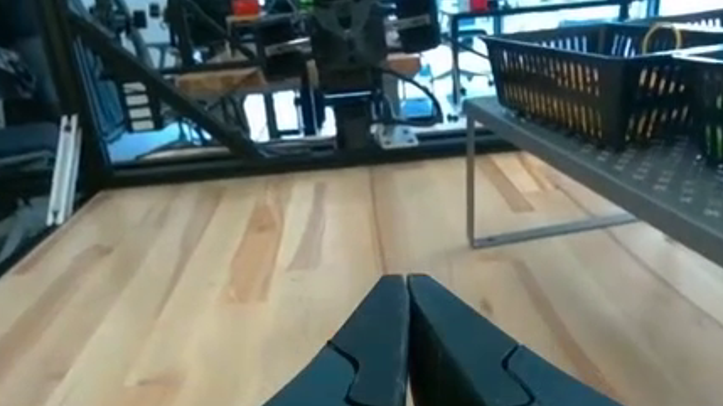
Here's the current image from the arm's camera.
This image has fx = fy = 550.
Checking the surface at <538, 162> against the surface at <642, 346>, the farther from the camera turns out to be the surface at <538, 162>.
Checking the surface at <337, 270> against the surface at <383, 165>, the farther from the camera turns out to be the surface at <383, 165>.
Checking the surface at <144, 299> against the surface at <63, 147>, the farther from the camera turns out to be the surface at <63, 147>.
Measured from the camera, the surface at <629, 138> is 30.2 cm away.
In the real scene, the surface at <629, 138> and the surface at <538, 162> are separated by 40.6 cm, point to point.
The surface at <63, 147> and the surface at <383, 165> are 41.3 cm apart.
